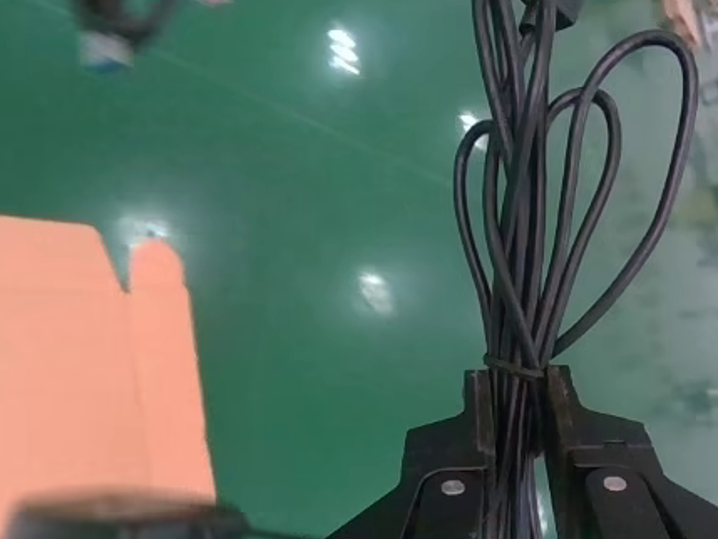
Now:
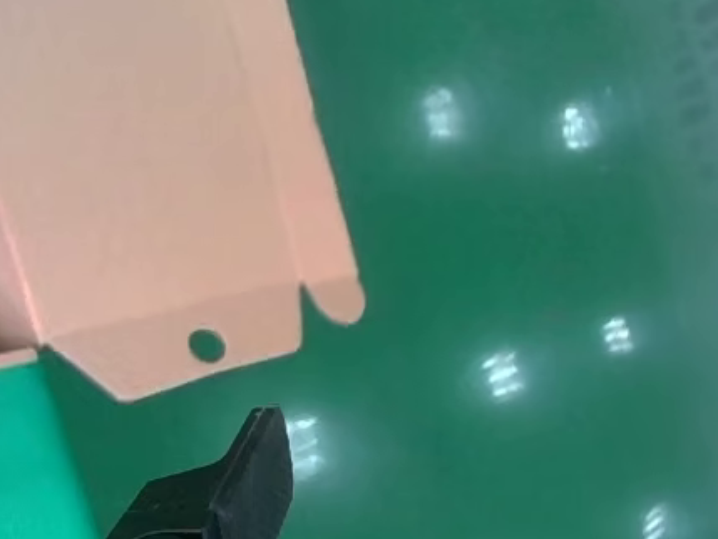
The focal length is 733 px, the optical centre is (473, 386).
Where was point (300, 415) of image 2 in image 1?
out of view
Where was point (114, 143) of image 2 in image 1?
out of view
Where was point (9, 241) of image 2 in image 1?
out of view
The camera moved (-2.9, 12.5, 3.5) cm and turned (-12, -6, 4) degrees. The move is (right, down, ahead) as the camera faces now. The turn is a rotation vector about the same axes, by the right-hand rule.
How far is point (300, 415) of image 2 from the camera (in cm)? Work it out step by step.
Match in image 1: out of view, so can't triangulate
Depth ≈ 54.5 cm
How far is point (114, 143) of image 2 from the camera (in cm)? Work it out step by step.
Match in image 1: out of view, so can't triangulate
Depth ≈ 44.1 cm
